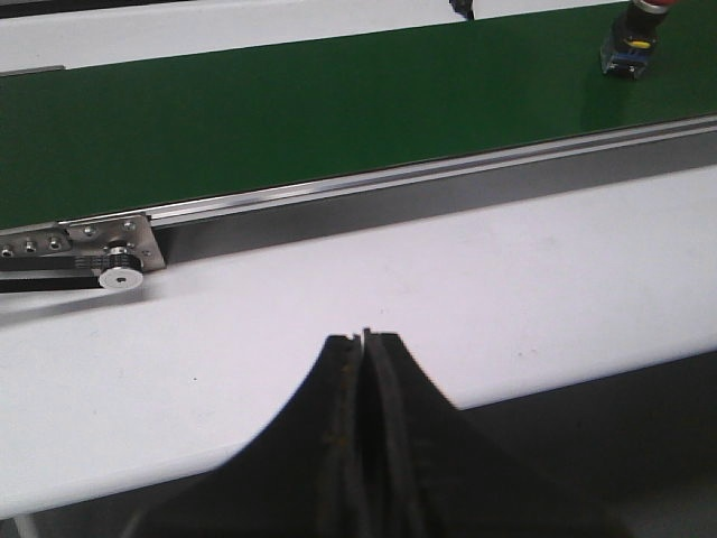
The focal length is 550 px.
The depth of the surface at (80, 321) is 39 centimeters.
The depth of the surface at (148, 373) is 37 centimeters.
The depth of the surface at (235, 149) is 39 centimeters.
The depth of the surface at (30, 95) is 41 centimeters.
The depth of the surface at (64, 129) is 40 centimeters.
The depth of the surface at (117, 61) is 54 centimeters.
